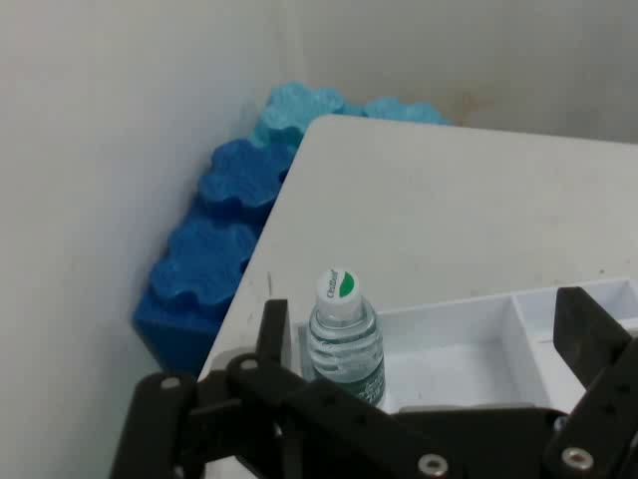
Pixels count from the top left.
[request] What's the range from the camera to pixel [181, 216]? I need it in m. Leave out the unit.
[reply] 0.812
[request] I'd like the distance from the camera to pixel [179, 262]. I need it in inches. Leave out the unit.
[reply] 28.1
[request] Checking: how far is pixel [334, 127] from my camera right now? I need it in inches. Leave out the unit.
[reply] 31.6
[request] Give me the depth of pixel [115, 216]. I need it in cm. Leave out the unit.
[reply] 67.4
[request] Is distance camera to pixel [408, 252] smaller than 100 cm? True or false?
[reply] True.
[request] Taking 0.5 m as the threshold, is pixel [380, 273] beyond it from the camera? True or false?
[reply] True.
